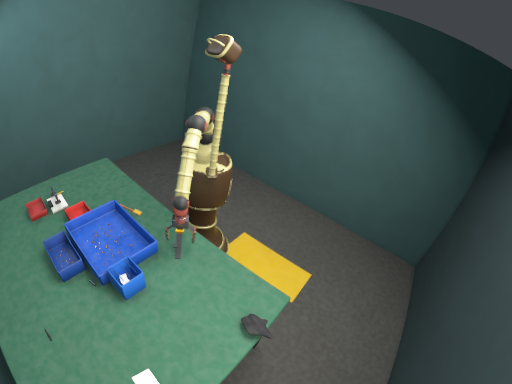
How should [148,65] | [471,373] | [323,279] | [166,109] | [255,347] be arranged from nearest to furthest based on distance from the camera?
[471,373] → [255,347] → [323,279] → [148,65] → [166,109]

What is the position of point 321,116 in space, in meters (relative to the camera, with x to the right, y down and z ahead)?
(0.763, -0.880, 2.810)

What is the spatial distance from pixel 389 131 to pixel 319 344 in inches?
86.40

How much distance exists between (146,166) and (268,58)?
222.1 cm

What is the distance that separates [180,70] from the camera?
3.54 meters

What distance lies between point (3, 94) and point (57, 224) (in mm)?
1825

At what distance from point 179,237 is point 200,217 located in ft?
1.52

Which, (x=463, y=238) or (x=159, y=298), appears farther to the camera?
(x=463, y=238)

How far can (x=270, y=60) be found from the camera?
113.47 inches

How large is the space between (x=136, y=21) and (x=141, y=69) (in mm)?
695

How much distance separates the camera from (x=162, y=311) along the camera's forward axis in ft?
3.57

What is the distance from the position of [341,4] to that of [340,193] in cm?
224.4

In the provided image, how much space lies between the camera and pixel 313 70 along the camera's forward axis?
2639mm

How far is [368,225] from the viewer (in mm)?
2953

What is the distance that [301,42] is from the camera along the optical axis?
2.57 metres

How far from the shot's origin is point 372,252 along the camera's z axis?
9.329 feet

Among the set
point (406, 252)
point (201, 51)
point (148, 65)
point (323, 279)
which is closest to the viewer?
point (323, 279)

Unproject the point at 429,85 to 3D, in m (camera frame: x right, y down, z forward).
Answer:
(1.736, -1.065, 1.977)

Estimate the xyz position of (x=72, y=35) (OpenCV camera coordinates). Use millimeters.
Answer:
(-2045, -1744, 1931)

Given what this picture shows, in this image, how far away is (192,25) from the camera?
3.22 meters

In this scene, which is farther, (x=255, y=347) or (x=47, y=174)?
(x=47, y=174)

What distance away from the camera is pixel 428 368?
1.12 m

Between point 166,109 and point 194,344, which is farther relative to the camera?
point 166,109
